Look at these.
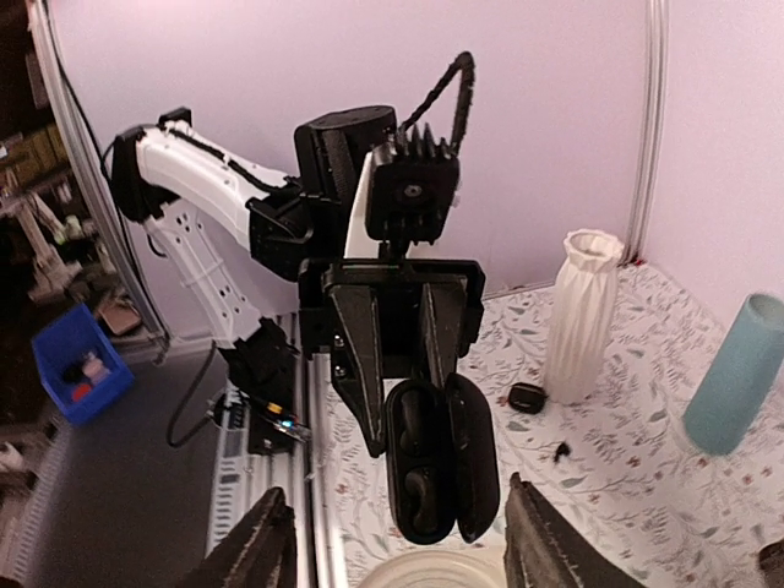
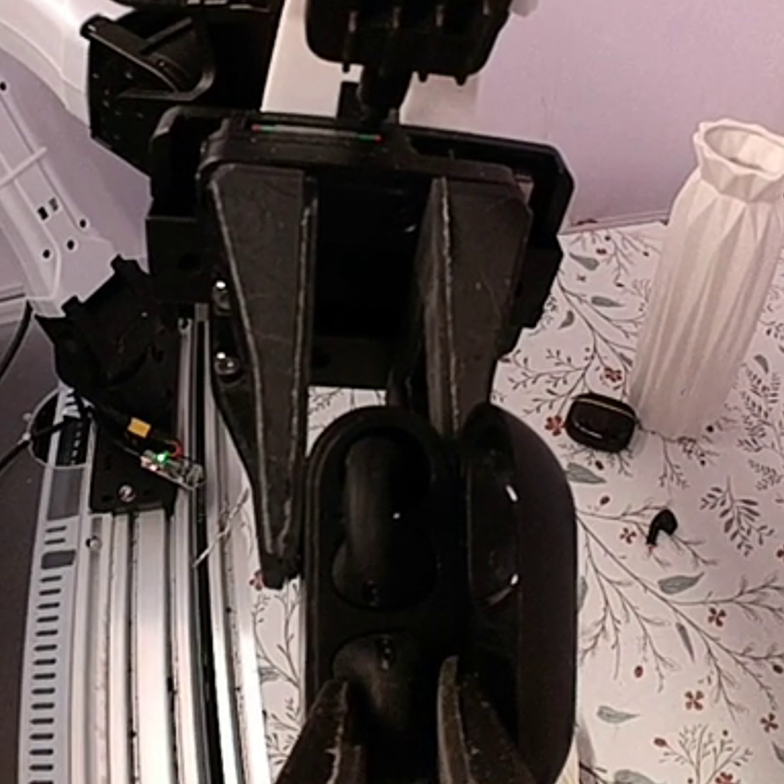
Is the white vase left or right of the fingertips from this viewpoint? right
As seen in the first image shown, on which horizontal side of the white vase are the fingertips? left
